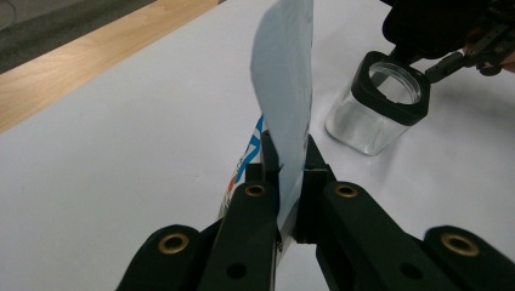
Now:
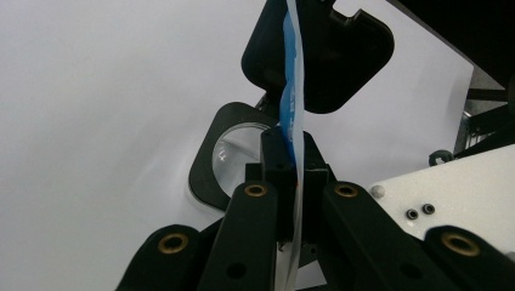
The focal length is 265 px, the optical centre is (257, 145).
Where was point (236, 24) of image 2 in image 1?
[342, 40]
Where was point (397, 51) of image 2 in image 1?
hidden
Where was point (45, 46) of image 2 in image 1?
[229, 40]
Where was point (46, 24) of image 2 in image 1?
[229, 30]
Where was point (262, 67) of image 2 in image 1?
[398, 25]
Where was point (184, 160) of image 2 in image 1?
[320, 111]
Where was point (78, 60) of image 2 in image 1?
[248, 48]
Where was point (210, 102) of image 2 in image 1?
[332, 80]
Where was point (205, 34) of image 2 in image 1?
[323, 43]
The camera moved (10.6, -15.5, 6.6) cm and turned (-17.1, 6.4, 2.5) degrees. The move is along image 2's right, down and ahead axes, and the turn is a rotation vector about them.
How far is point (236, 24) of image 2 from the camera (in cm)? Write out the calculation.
Same point in image 1: (342, 40)
Lens distortion: small
Corrected for the turn = (342, 40) rotated by (17.1, -6.4, -2.5) degrees = (316, -66)
Parallax in y = -66 - 24 = -90 px
Pixels from centre = -66 - 145 = -211 px
Depth = (focal length * move down - pixels from centre * move ahead) / parallax = (265 * (-15.5) - (-211) * 6.6) / (-90) = (-4107.5 - (-1392.6)) / (-90) = -2714.9 / (-90) = 30.2 cm
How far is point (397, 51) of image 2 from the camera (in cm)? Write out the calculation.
Same point in image 1: hidden, so can't triangulate
Depth ≈ 36.5 cm
